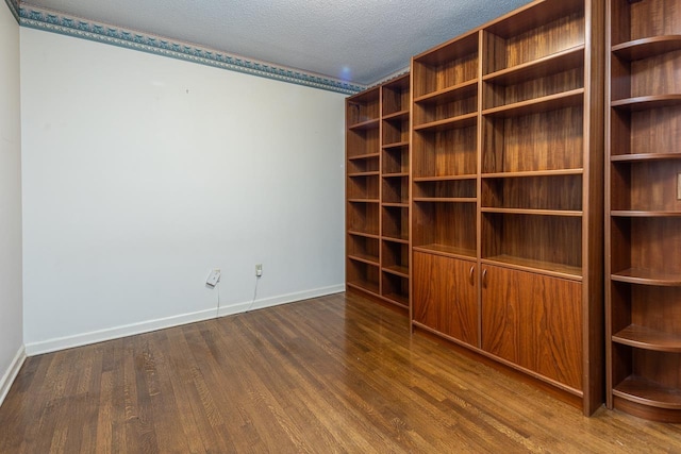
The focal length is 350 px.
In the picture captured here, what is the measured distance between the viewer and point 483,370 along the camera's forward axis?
2387 mm

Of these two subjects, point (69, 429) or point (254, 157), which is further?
point (254, 157)

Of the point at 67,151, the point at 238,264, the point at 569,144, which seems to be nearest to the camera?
the point at 569,144

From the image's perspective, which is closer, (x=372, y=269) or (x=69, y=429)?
(x=69, y=429)

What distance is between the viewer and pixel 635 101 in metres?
1.77

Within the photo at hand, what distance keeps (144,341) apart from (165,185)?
4.41 feet

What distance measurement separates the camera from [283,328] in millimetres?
3174

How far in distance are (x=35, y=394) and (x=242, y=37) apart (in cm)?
301

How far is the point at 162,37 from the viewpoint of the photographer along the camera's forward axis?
305 centimetres

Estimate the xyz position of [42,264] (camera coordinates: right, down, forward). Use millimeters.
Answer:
(-2276, 284, 2680)

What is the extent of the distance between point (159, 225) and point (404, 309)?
242cm

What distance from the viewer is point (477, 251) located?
8.02 feet

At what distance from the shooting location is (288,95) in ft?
12.5

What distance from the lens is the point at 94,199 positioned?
9.34ft

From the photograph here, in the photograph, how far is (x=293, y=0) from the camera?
8.16 feet

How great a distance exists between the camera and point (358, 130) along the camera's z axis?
4.27 metres

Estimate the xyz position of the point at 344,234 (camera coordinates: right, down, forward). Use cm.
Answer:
(5, 9, 432)

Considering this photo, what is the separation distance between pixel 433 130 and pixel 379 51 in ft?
3.34

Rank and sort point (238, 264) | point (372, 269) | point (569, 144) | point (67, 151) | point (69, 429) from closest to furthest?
point (69, 429), point (569, 144), point (67, 151), point (238, 264), point (372, 269)

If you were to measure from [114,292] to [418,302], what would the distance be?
8.45ft

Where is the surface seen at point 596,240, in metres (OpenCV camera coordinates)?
(1.37, 0.07, 1.89)

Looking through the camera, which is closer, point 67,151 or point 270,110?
point 67,151

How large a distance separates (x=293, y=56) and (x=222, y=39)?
0.69 m
